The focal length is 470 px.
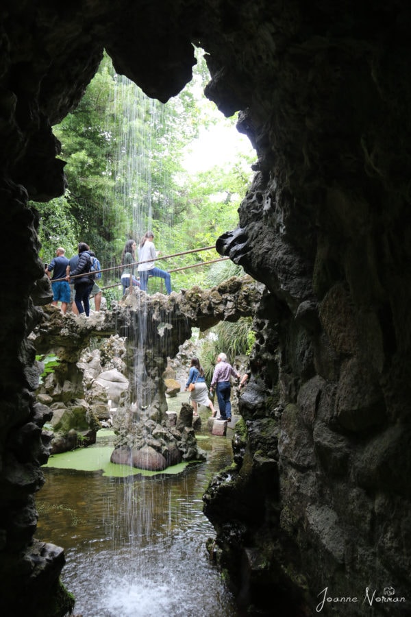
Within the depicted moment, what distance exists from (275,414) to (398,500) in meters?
1.96

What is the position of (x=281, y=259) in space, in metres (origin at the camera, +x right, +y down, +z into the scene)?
(0.51, -0.33, 3.14)

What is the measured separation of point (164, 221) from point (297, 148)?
15.4 meters

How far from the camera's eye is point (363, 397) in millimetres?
2244

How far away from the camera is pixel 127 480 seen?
748 centimetres

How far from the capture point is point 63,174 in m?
3.06

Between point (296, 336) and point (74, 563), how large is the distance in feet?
10.1

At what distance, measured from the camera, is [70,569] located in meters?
4.27

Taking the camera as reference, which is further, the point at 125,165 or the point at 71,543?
the point at 125,165

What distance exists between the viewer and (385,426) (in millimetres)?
2119

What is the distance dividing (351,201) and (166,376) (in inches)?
683

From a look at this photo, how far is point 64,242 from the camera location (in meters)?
12.7

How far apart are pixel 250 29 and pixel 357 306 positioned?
1.45 meters

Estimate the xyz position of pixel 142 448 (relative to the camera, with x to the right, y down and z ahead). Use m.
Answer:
(-1.13, 2.49, 8.30)

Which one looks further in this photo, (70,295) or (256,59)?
(70,295)

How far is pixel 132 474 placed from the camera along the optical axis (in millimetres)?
7801

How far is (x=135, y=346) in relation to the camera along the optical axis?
910 cm

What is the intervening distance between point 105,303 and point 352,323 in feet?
41.7

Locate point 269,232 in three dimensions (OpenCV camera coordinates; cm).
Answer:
(46, -55, 337)

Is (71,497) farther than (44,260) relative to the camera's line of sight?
No

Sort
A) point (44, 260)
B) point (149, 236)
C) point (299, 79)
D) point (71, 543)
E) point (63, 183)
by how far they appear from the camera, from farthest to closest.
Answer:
point (44, 260) > point (149, 236) > point (71, 543) > point (63, 183) > point (299, 79)

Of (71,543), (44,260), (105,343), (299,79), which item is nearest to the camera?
(299,79)

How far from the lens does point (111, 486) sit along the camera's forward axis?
7.11 meters
